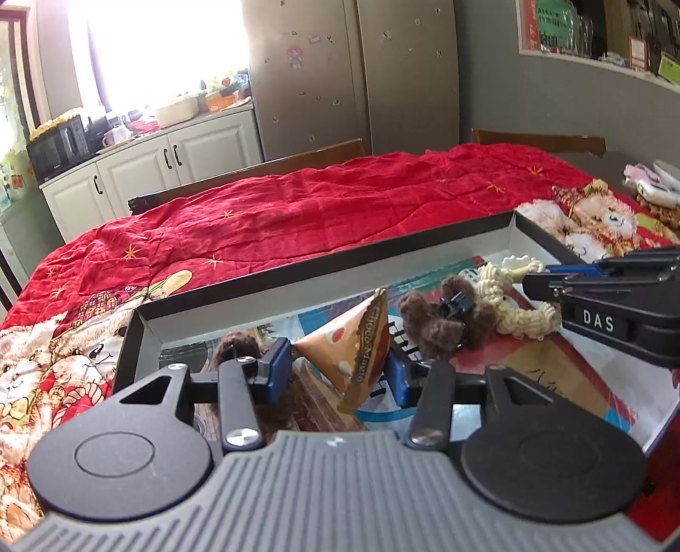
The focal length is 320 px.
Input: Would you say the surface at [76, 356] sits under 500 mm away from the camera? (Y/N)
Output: Y.
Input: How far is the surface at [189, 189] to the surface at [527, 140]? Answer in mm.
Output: 757 mm.
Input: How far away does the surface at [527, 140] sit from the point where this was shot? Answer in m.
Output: 0.622 m.
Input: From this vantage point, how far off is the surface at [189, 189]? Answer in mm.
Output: 521 mm.
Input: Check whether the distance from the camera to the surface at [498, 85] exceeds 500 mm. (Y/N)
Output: Y.
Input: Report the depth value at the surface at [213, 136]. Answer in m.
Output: 1.392 m.
